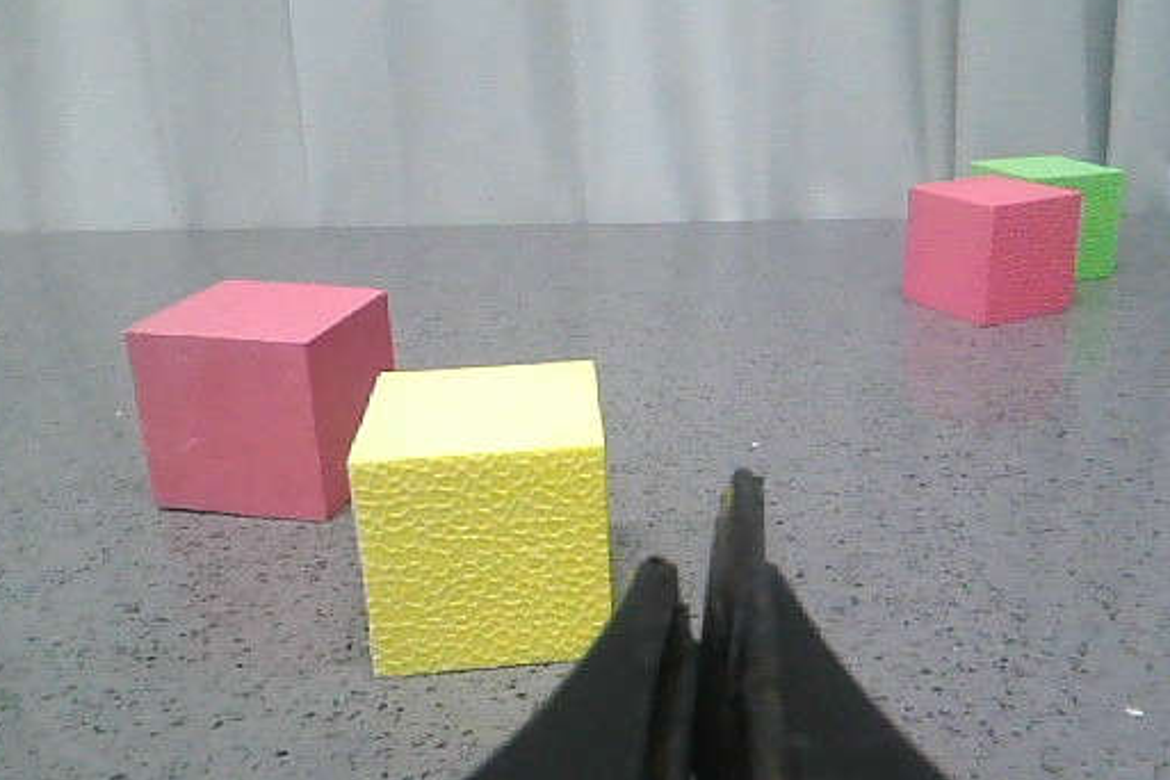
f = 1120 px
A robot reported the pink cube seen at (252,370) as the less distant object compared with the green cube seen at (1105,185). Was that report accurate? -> yes
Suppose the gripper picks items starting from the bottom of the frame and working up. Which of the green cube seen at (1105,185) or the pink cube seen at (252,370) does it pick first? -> the pink cube
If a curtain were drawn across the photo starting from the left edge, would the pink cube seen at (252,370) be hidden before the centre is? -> yes
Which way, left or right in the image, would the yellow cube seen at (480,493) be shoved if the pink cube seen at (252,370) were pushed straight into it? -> right
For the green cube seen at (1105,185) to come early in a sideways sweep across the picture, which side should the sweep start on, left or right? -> right
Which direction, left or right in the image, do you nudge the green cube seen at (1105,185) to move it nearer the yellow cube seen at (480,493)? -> left
